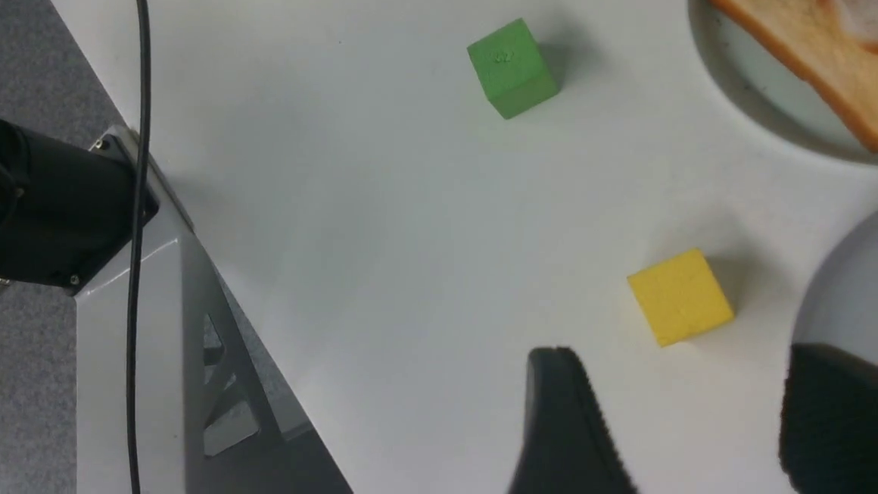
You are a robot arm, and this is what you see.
Looking at the green cube, how wide is it?
3.5 cm

depth of the green cube
37.2 cm

